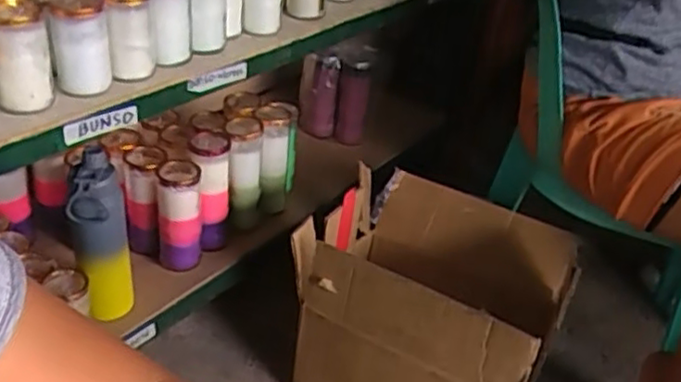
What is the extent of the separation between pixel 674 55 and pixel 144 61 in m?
0.801

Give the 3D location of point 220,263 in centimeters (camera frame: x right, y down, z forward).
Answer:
(-22.7, 13.6, 128.1)

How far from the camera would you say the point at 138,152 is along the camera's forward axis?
1240 mm

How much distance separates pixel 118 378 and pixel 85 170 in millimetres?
757

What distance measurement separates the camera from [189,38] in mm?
991

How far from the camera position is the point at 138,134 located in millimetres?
1308

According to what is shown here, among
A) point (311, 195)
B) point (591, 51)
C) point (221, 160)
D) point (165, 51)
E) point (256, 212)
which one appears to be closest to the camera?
point (165, 51)

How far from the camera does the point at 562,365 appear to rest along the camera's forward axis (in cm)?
145.2

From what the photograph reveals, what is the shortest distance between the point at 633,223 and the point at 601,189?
69 millimetres

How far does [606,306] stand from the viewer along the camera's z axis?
1.598 meters

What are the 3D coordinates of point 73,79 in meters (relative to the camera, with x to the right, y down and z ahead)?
(-0.333, -0.140, 0.840)

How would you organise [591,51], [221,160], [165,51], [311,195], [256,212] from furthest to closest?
[311,195] > [256,212] > [221,160] > [591,51] > [165,51]

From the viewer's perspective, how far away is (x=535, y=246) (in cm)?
122.3

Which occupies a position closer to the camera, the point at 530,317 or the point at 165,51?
the point at 165,51

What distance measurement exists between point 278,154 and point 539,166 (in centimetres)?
50.3

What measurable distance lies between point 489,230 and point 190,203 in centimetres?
54.5

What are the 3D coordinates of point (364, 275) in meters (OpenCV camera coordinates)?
(0.036, 0.127, 1.032)

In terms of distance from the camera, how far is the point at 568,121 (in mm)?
1078

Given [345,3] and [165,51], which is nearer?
[165,51]

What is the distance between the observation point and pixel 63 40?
0.815 metres

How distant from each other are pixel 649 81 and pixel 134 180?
34.09 inches

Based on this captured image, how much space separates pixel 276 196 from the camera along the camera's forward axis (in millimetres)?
1417

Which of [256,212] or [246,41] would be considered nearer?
[246,41]
